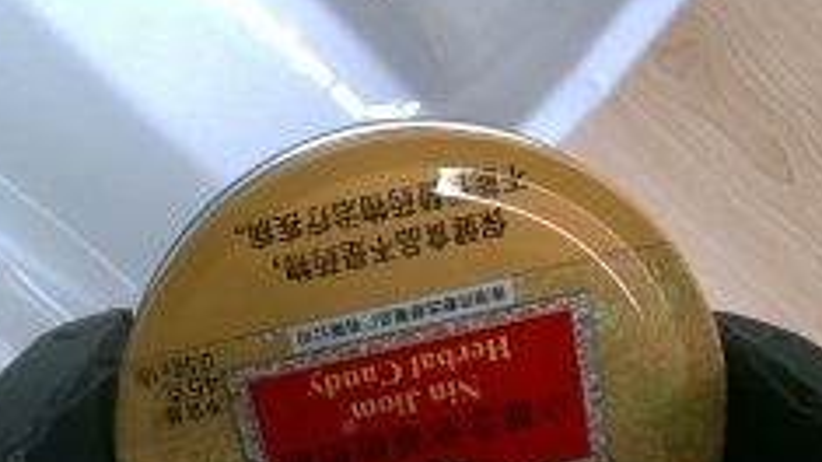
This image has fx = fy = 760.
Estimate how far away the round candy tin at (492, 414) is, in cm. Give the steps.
Actual size ≈ 6.6 cm
Endpoints: (120, 414), (722, 414)
Apparent size = 722 - 120 = 602 px
Depth = focal length · actual size / apparent size = 760 · 6.6 / 602 = 8.3 cm
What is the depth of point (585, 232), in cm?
7.9
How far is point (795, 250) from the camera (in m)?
0.260
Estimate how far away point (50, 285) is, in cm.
24.3
